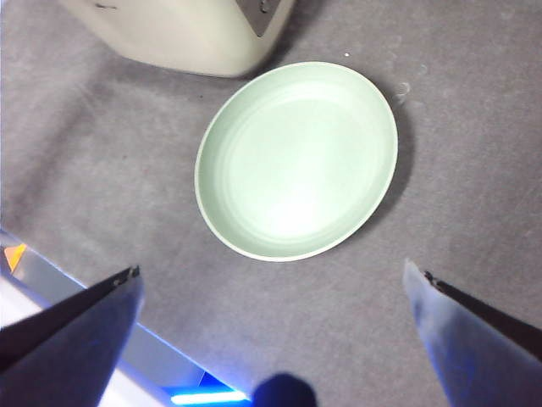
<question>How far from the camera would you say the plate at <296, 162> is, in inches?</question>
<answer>14 inches</answer>
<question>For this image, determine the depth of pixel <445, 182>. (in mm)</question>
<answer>315 millimetres</answer>
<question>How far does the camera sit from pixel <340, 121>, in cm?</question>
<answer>36 centimetres</answer>
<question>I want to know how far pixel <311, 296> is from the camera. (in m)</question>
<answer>0.33 metres</answer>
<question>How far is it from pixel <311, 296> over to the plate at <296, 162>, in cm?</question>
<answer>13 centimetres</answer>
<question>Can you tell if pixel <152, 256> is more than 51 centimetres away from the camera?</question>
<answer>No</answer>
